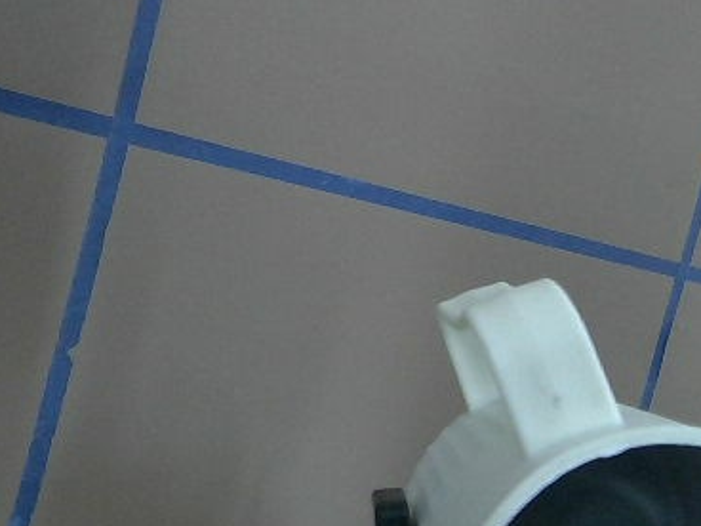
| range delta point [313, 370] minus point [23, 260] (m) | 0.088 |
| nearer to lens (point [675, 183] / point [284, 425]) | point [284, 425] |
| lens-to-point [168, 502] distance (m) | 0.442 |
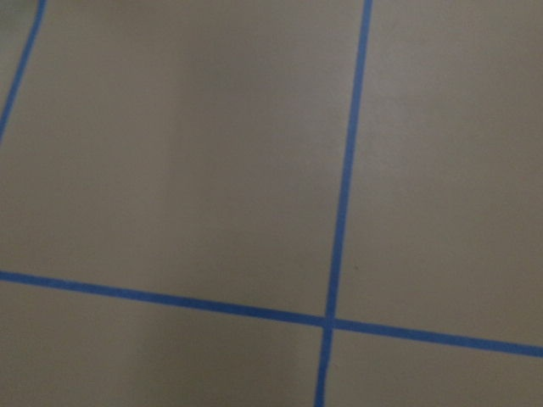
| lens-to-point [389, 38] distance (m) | 0.453 |
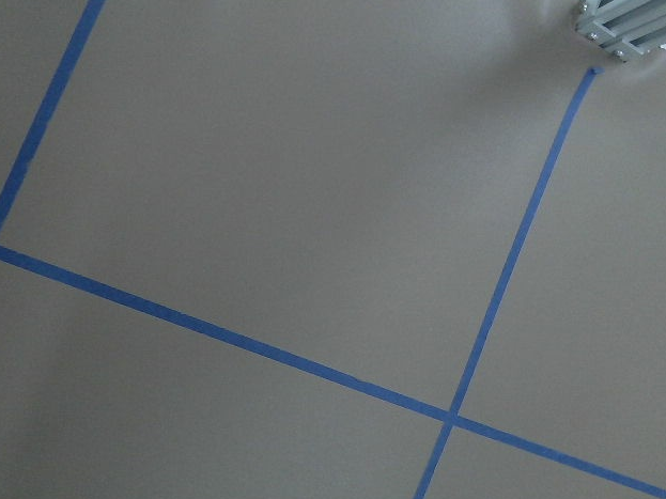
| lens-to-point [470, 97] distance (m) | 0.436 |
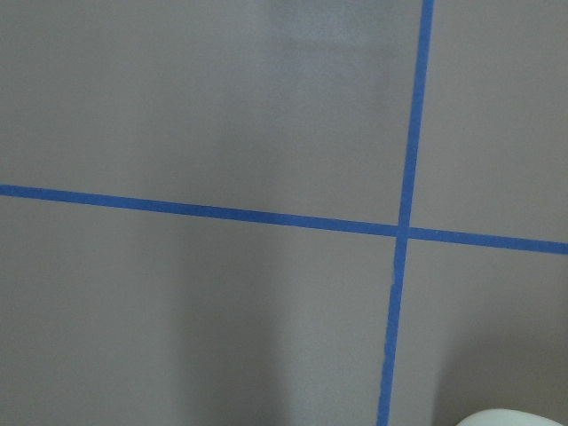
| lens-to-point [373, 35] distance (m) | 0.361 |
